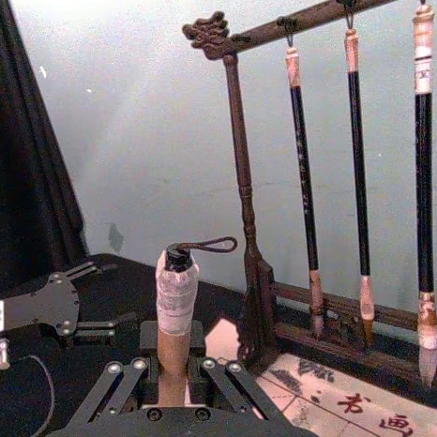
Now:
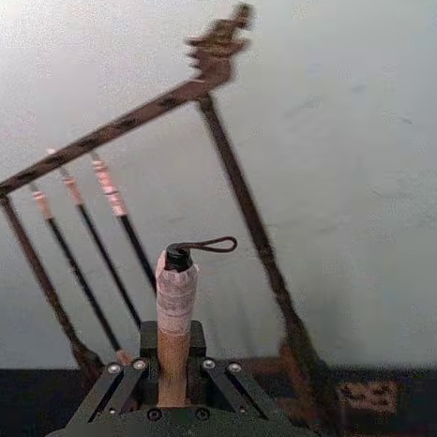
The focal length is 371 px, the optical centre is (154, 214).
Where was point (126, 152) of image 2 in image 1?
[389, 36]
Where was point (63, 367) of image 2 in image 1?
hidden
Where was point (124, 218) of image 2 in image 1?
[426, 97]
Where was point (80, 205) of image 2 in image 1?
[353, 73]
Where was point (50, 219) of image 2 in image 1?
[296, 88]
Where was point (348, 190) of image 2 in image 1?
out of view
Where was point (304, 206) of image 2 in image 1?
out of view
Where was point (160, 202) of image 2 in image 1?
[411, 112]
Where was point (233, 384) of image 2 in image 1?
on the gripper
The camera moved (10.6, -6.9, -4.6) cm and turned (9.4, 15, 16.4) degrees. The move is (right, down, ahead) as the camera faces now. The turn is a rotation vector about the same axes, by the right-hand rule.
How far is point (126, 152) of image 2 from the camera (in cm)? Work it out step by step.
Same point in image 1: (389, 36)
Lens distortion: small
Without the rotation = (389, 36) rotated by (-9.4, -15, -16.4) degrees = (220, 83)
Shift in x = 220 - 126 = 94 px
Pixels from centre = 220 - 154 = 66 px
Depth = (focal length * move right - pixels from centre * move ahead) / shift = (371 * 10.6 - 66 * (-4.6)) / 94 = (3932.6 - (-303.6)) / 94 = 4236.2 / 94 = 45.1 cm
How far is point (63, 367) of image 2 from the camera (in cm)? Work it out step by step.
Same point in image 1: hidden, so can't triangulate
Estimated depth ≈ 70.7 cm
